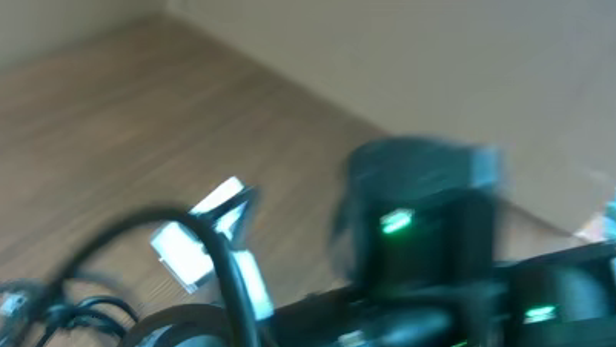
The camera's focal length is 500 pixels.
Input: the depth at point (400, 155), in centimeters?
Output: 22.1
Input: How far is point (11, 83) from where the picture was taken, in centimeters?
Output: 60.2
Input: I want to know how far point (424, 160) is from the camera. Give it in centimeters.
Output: 21.8
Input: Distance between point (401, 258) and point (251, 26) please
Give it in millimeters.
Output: 719
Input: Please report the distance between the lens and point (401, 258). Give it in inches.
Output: 8.5
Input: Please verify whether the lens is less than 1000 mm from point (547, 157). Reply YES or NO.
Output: YES
